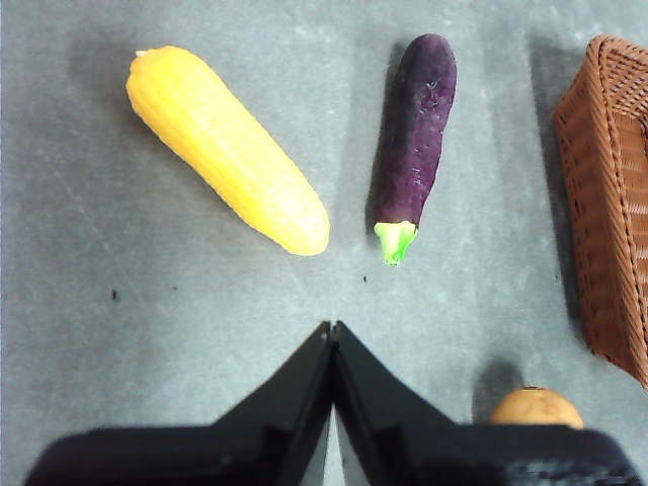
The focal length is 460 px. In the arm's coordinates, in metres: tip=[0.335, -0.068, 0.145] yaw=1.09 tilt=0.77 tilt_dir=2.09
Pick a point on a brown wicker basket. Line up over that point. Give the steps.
Brown wicker basket: at (601, 111)
Where the gripper would land: (216, 353)
Offset right in the picture ≈ 0.271 m
Offset up in the picture ≈ 0.184 m
Picture right, in the arm's axes = (cos(yaw), sin(yaw)) = (cos(1.09), sin(1.09)) = (0.462, 0.887)
Picture up, in the arm's axes = (-sin(yaw), cos(yaw)) = (-0.887, 0.462)
Move = offset right × picture right + offset up × picture up = 0.271 × (0.462, 0.887) + 0.184 × (-0.887, 0.462) = (-0.038, 0.325) m
Goal = tip + move = (0.335, -0.068) + (-0.038, 0.325) = (0.297, 0.257) m
Length of the move = √((-0.038)² + 0.325²) = 0.327 m
Already lined up (within 0.02 m)? 0.327 ≥ 0.02, so no
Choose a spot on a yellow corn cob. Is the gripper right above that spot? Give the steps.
Yellow corn cob: at (180, 98)
Where the gripper would land: (216, 353)
Offset right in the picture ≈ -0.036 m
Offset up in the picture ≈ 0.119 m
Picture right, in the arm's axes = (cos(yaw), sin(yaw)) = (cos(1.09), sin(1.09)) = (0.462, 0.887)
Picture up, in the arm's axes = (-sin(yaw), cos(yaw)) = (-0.887, 0.462)
Move = offset right × picture right + offset up × picture up = -0.036 × (0.462, 0.887) + 0.119 × (-0.887, 0.462) = (-0.122, 0.023) m
Goal = tip + move = (0.335, -0.068) + (-0.122, 0.023) = (0.213, -0.045) m
Length of the move = √((-0.122)² + 0.023²) = 0.124 m
Lined up (within 0.02 m)? 0.124 ≥ 0.02, so no
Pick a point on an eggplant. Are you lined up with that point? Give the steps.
Eggplant: at (421, 93)
Where the gripper would land: (216, 353)
Offset right in the picture ≈ 0.117 m
Offset up in the picture ≈ 0.171 m
Picture right, in the arm's axes = (cos(yaw), sin(yaw)) = (cos(1.09), sin(1.09)) = (0.462, 0.887)
Picture up, in the arm's axes = (-sin(yaw), cos(yaw)) = (-0.887, 0.462)
Move = offset right × picture right + offset up × picture up = 0.117 × (0.462, 0.887) + 0.171 × (-0.887, 0.462) = (-0.098, 0.183) m
Goal = tip + move = (0.335, -0.068) + (-0.098, 0.183) = (0.237, 0.115) m
Length of the move = √((-0.098)² + 0.183²) = 0.208 m
Lined up (within 0.02 m)? 0.208 ≥ 0.02, so no
